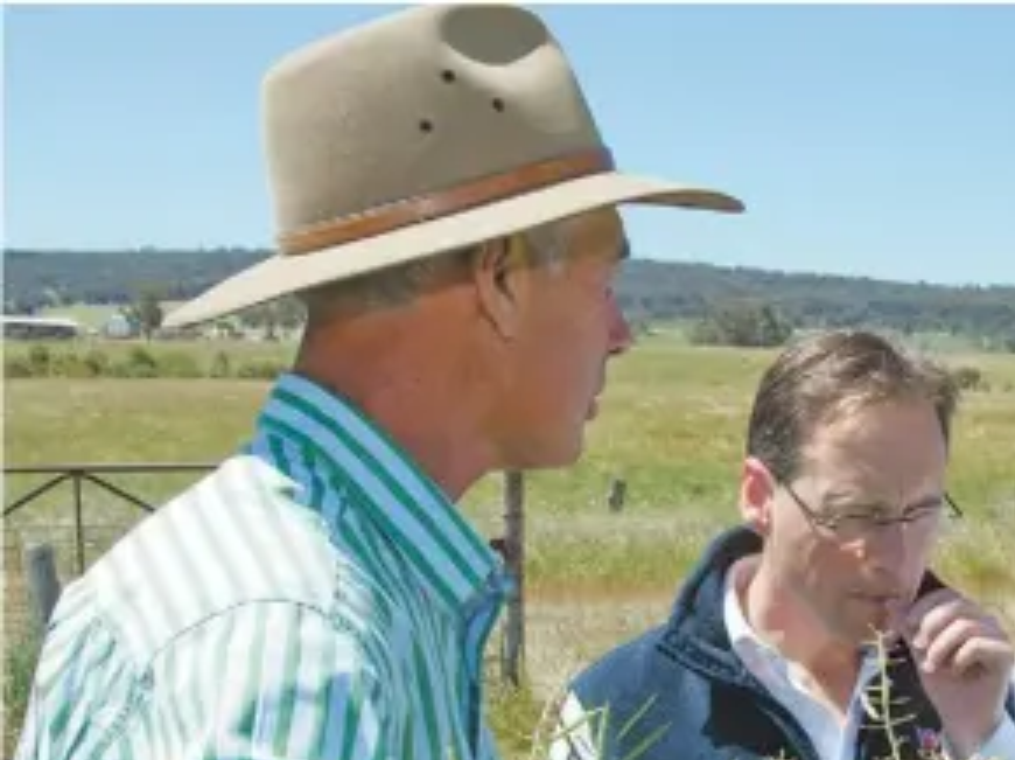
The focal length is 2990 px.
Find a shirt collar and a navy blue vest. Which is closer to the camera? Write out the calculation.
Shirt collar: pixel (386, 488), depth ≈ 169.9 cm
Navy blue vest: pixel (761, 751), depth ≈ 246.4 cm
Comparison: 169.9 < 246.4
Answer: shirt collar
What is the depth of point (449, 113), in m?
1.762
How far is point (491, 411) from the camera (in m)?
1.786
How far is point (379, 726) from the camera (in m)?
1.563
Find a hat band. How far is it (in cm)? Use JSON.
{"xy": [442, 201], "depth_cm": 175.1}
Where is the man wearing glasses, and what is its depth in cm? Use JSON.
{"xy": [827, 674], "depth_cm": 255.8}
